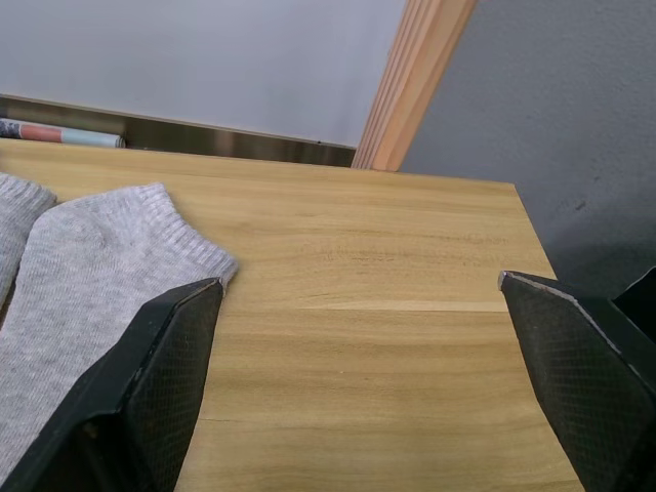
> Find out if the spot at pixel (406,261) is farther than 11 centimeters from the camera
yes
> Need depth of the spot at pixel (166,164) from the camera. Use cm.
Close to 23.1 centimeters.
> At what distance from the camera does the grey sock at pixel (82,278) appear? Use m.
0.171 meters.
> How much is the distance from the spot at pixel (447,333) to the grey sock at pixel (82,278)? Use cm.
They're about 16.5 centimeters apart.
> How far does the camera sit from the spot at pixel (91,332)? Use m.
Close to 0.157 meters.
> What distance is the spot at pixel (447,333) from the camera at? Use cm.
Roughly 18.9 centimeters from the viewpoint.
